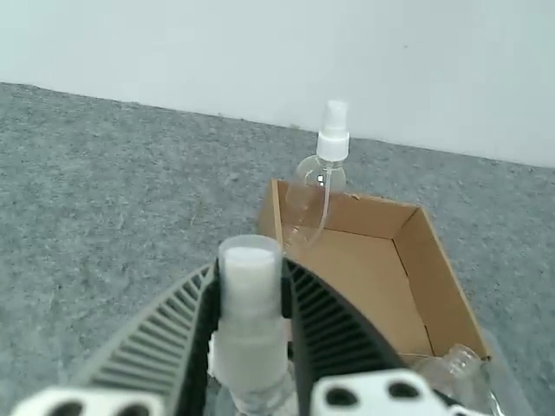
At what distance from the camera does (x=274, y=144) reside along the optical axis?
0.560 metres

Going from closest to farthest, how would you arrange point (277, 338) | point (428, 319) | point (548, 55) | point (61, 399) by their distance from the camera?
1. point (61, 399)
2. point (277, 338)
3. point (428, 319)
4. point (548, 55)

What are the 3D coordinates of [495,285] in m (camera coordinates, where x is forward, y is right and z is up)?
(0.466, 0.259, -0.088)

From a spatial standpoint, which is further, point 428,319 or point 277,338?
point 428,319

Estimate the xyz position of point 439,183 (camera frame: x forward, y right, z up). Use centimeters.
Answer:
(56.4, 23.3, 4.0)

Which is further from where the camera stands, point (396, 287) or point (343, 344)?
point (396, 287)

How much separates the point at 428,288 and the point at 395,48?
0.330 meters

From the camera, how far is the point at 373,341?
0.286ft

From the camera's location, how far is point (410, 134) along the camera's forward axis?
64.2cm

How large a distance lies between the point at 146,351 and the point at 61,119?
492 mm

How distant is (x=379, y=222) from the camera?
45.4 cm

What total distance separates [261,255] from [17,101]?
0.502 m

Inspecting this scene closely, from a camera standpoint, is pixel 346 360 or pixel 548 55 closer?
pixel 346 360

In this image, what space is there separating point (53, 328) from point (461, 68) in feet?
1.951

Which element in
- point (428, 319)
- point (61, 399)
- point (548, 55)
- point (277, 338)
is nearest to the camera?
point (61, 399)

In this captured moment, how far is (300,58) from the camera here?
534 millimetres

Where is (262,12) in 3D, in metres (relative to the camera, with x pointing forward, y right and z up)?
(0.489, -0.018, 0.248)

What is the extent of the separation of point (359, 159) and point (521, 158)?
349 millimetres

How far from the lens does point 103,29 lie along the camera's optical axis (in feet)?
1.592

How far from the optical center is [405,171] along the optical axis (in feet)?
1.858

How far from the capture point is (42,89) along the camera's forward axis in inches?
20.24

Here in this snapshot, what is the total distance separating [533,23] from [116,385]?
657 mm

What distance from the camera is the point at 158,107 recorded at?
0.566 m
